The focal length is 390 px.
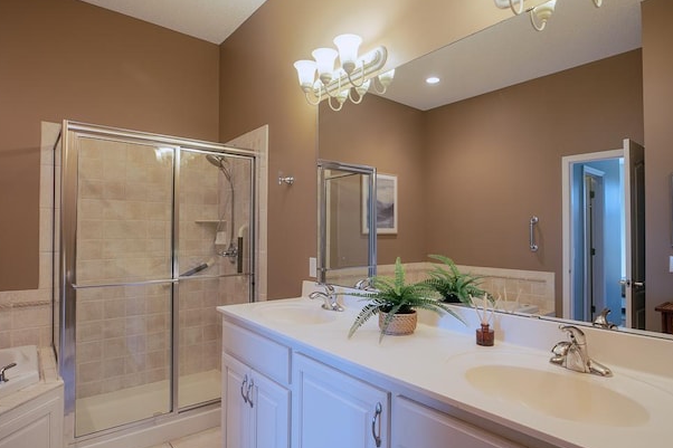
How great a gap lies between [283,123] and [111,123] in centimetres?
132

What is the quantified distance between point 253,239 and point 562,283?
2.02 m

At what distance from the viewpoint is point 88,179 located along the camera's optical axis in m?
2.62

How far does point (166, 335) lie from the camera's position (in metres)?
2.85

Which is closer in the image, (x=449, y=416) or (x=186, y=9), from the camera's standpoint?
(x=449, y=416)

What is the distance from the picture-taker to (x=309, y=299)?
2.20 meters

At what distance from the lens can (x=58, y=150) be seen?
2.49m

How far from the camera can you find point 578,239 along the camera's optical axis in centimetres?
127

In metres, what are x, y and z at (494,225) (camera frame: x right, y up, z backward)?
(0.62, 0.00, -1.49)

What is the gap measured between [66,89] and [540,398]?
319 centimetres

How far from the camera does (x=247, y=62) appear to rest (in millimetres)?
2910

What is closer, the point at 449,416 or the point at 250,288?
the point at 449,416

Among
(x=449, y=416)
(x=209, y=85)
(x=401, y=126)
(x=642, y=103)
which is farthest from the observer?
(x=209, y=85)

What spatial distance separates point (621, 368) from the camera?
1087 millimetres

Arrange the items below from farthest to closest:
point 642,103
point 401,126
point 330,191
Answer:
1. point 330,191
2. point 401,126
3. point 642,103

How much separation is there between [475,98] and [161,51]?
8.45ft

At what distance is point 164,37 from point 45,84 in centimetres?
93

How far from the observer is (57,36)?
2626mm

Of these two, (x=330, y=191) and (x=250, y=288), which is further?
(x=250, y=288)

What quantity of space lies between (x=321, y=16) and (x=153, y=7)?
1.38 meters

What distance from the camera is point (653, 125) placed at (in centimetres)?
111

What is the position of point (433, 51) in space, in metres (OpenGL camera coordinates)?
(0.41, 0.73, -1.64)

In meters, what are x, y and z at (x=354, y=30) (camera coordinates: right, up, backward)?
(0.10, 0.99, -1.99)
